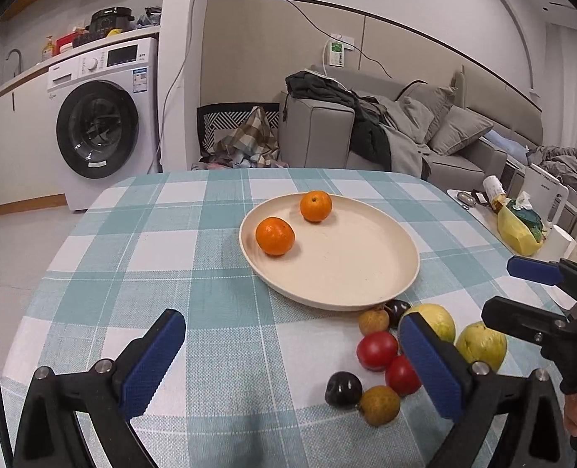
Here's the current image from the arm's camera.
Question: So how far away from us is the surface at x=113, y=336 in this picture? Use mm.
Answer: 209

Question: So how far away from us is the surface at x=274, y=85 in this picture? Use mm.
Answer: 2147

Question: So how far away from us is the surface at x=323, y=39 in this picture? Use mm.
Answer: 1835

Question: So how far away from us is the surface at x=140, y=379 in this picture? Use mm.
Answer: 65

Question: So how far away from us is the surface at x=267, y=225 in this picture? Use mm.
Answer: 318

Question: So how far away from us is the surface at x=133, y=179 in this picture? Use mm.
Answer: 519

